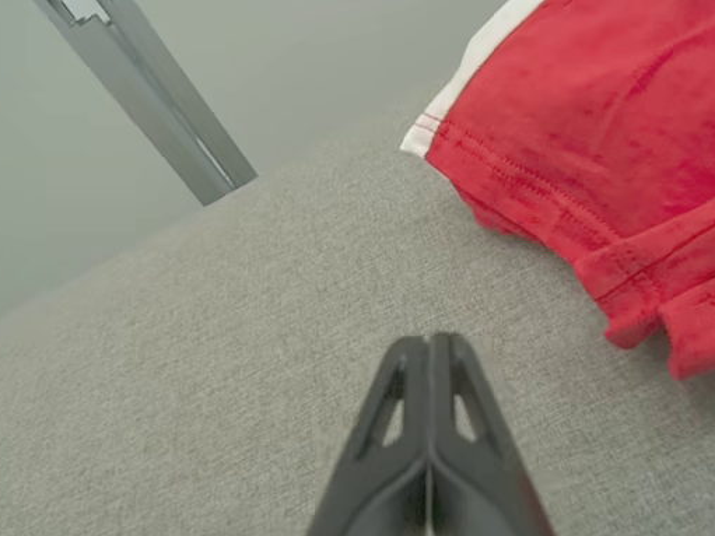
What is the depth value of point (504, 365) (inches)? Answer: From the viewpoint of this photo, point (504, 365) is 8.6 inches away.
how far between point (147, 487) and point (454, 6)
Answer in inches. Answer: Point (454, 6) lies at a distance from point (147, 487) of about 22.8 inches.
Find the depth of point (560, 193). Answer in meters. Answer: The depth of point (560, 193) is 0.227 meters.
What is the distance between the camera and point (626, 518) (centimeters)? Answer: Point (626, 518) is at a depth of 16.7 centimeters.
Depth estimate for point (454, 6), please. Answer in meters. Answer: The camera sees point (454, 6) at a depth of 0.690 meters.
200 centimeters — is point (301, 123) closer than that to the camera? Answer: yes
